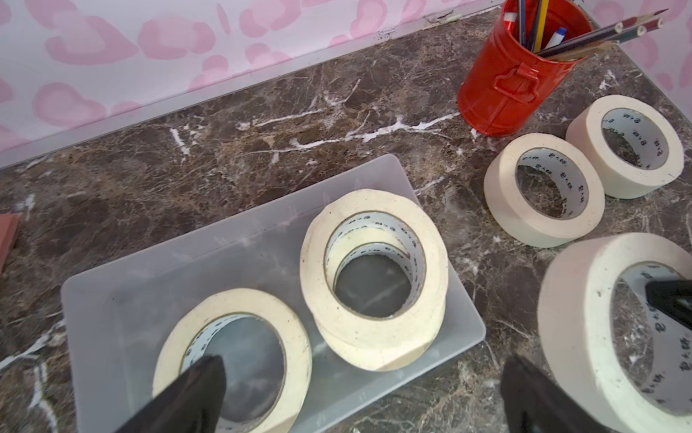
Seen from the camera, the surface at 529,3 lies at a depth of 29.3 cm.
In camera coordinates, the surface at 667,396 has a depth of 18.1 cm.
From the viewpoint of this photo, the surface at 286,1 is 34.5 cm away.
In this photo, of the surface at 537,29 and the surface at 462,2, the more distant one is the surface at 462,2.
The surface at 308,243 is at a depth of 23.7 cm.
